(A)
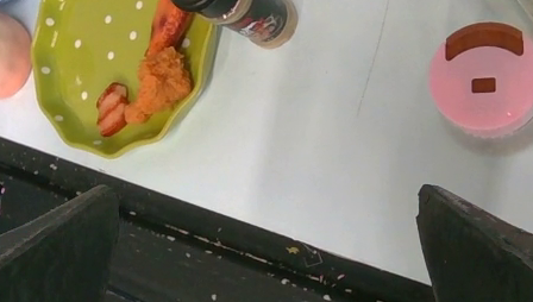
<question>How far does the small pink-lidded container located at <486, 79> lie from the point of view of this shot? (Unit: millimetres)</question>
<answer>The distance between the lens and the small pink-lidded container located at <486, 79> is 214 millimeters.</answer>
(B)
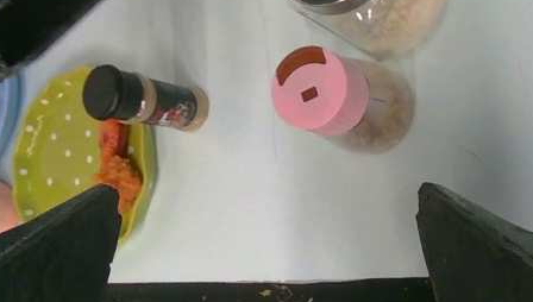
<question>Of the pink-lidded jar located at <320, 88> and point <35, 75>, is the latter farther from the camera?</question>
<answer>Yes</answer>
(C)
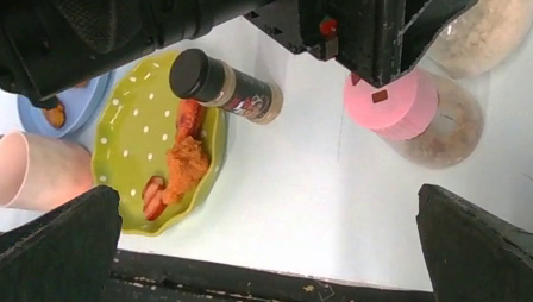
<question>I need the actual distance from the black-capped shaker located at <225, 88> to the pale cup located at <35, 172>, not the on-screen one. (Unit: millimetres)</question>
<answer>The black-capped shaker located at <225, 88> and the pale cup located at <35, 172> are 271 millimeters apart.</answer>
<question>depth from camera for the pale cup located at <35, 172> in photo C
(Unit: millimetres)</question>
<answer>The pale cup located at <35, 172> in photo C is at a depth of 555 millimeters.</answer>
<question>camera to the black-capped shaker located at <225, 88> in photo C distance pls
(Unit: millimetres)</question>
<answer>The depth at the black-capped shaker located at <225, 88> in photo C is 411 millimeters.</answer>
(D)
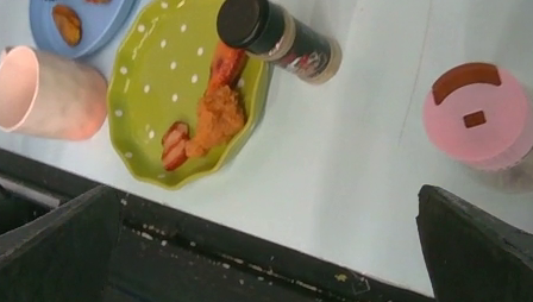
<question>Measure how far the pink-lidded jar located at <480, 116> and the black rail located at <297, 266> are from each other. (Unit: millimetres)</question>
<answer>Taking depth into account, the pink-lidded jar located at <480, 116> and the black rail located at <297, 266> are 215 millimeters apart.</answer>
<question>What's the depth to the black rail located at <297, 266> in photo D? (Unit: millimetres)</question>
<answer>The z-distance from the camera to the black rail located at <297, 266> in photo D is 403 millimeters.</answer>
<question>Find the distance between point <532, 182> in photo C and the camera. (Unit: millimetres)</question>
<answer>The range from the camera to point <532, 182> in photo C is 335 millimeters.</answer>
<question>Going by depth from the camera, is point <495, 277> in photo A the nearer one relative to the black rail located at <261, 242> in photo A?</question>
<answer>Yes</answer>
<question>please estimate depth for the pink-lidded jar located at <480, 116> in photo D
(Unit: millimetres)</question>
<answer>The pink-lidded jar located at <480, 116> in photo D appears at a camera distance of 231 millimeters.</answer>
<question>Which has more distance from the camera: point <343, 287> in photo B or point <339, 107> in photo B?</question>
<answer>Comparing point <343, 287> in photo B and point <339, 107> in photo B, the more distant object is point <343, 287> in photo B.</answer>
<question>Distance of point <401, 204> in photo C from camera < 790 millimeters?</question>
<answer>Yes</answer>
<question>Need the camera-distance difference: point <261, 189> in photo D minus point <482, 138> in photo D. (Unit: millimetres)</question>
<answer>How much farther point <261, 189> in photo D is than point <482, 138> in photo D from the camera: 197 millimeters.</answer>
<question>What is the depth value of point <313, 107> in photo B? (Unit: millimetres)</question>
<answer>The depth at point <313, 107> in photo B is 279 millimeters.</answer>
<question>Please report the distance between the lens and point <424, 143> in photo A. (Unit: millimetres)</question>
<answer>Point <424, 143> in photo A sits 329 millimeters from the camera.</answer>
